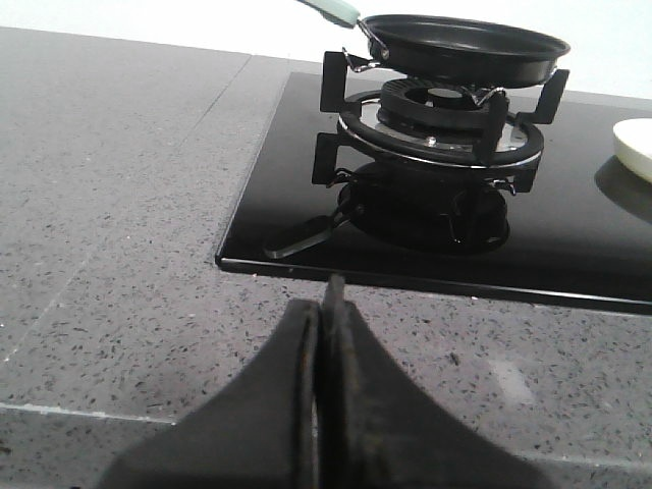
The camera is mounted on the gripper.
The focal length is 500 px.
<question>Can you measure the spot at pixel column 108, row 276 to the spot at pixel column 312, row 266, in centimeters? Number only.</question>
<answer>9.4</answer>
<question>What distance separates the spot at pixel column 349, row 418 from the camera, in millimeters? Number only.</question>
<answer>72</answer>
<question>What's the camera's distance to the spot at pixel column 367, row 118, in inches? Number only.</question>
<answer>17.1</answer>
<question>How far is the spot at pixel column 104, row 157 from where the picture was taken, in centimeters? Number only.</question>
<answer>34.3</answer>
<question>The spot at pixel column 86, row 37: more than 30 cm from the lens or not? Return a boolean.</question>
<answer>True</answer>
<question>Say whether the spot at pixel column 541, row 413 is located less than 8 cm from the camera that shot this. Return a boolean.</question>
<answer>False</answer>
